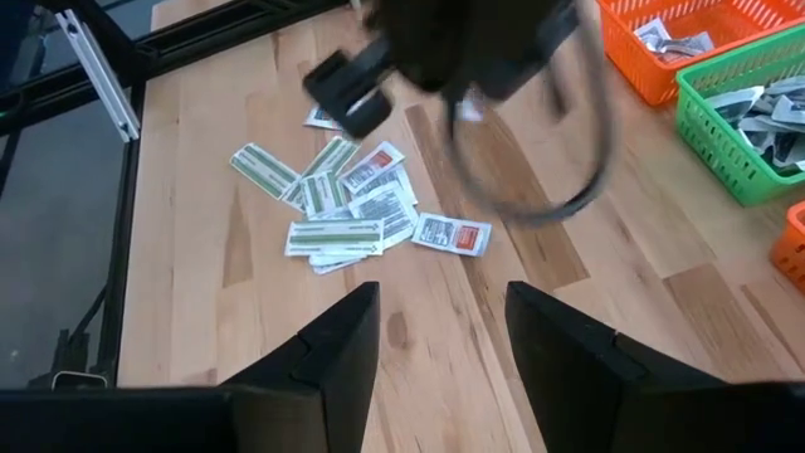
The arm's lateral step to align the jaws with the white packet located at column 450, row 234 is 24 millimetres to the right.
For the fingertips to be even with the green-and-white strip packet located at column 258, row 165, the arm must advance 331 millimetres.
Relative to where the gripper currently aims, the green basket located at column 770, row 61 lies 275 millimetres to the right and 67 millimetres up.
